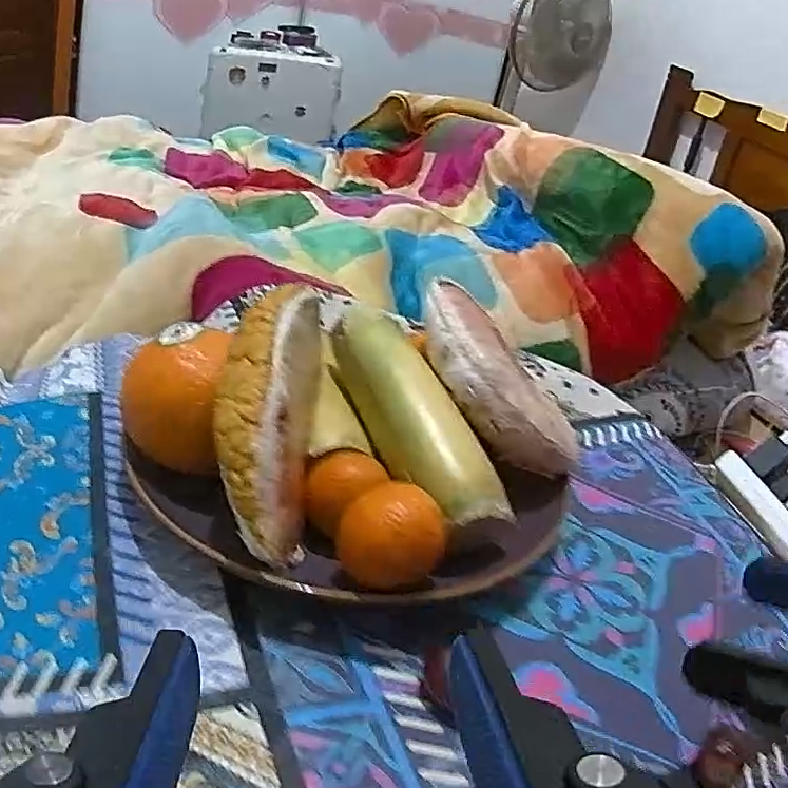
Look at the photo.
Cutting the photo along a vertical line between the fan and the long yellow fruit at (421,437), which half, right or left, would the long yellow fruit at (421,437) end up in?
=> left
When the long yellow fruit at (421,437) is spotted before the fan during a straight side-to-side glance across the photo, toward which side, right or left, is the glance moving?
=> right
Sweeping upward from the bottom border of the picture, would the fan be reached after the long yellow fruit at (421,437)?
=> yes
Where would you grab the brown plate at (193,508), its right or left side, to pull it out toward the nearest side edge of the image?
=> left
